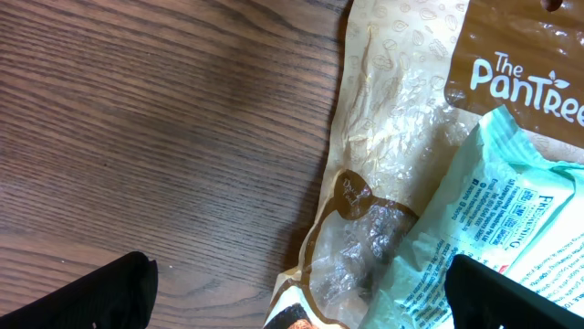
In which lateral direction, left or right, does the teal packet @ [504, 197] sit relative to the gripper? Return JSON.
Answer:
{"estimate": "right"}
Homework: given the wrist camera view, must the robot's hand move up or down to point directly at the teal packet @ [504, 197]? Return JSON.
Answer:
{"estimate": "up"}
